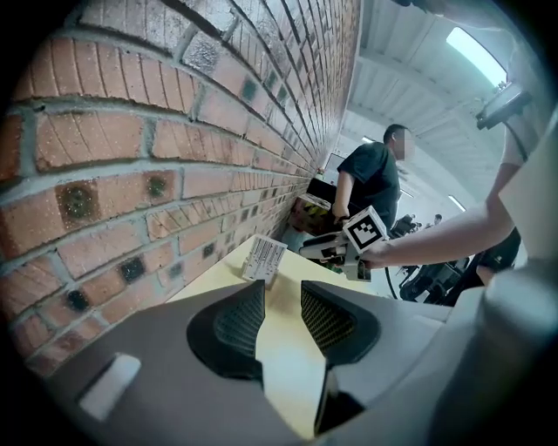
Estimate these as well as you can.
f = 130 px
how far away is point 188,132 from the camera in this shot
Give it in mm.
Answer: about 137mm
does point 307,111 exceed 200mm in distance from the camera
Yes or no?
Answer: yes
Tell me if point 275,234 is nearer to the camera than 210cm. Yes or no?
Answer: yes
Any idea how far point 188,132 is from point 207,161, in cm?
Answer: about 6.0cm
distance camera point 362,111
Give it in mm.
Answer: about 2076mm
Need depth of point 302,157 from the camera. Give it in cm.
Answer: about 77.1cm
